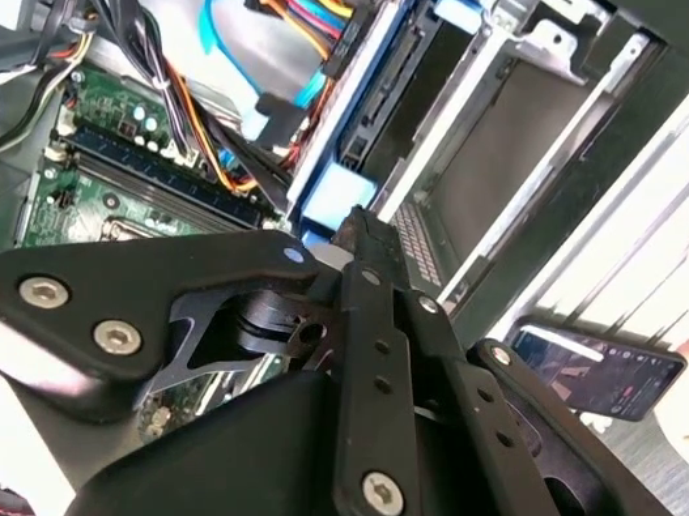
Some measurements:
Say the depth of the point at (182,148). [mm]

309

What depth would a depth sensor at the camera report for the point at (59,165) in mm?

351

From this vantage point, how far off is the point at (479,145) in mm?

326

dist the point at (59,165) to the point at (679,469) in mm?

2041

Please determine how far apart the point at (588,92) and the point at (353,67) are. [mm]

88

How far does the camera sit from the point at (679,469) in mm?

1713

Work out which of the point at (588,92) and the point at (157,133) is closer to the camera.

point at (588,92)

